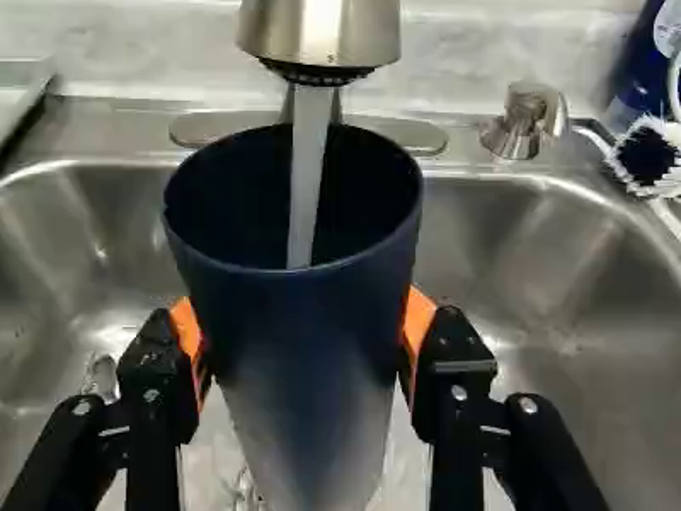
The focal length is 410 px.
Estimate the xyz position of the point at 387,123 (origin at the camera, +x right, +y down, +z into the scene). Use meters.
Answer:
(0.045, -0.130, 0.396)

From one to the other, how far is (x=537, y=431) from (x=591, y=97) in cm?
46.0

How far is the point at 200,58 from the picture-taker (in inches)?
15.14

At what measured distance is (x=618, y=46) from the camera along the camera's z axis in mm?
423

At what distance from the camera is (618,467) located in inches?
14.51

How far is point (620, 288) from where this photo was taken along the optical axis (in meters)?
0.365

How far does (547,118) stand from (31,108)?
445 mm

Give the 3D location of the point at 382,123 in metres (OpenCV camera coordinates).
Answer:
(0.040, -0.130, 0.394)

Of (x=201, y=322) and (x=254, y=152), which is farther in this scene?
(x=254, y=152)

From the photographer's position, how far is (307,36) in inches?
4.16

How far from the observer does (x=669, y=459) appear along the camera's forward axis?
32.8cm

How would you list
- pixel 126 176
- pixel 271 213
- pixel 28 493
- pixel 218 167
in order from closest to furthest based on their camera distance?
pixel 28 493 < pixel 218 167 < pixel 271 213 < pixel 126 176

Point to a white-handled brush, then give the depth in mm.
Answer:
[661, 157], 340 mm

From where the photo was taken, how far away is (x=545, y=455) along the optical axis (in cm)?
11.5

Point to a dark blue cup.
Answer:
(312, 346)

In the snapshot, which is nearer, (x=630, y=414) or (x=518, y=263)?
(x=630, y=414)

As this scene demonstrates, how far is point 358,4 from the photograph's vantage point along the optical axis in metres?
0.109

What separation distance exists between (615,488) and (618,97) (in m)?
0.365

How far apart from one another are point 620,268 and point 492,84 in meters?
0.220
